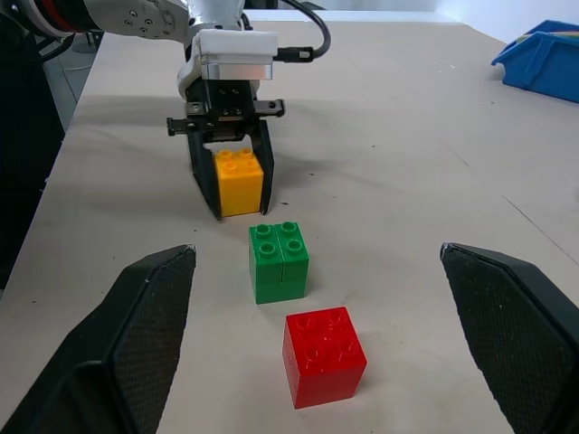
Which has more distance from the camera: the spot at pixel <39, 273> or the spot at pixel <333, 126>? the spot at pixel <333, 126>
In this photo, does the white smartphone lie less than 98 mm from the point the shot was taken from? I don't see any white smartphone in this image.
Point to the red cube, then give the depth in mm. <323, 355>, 144 mm
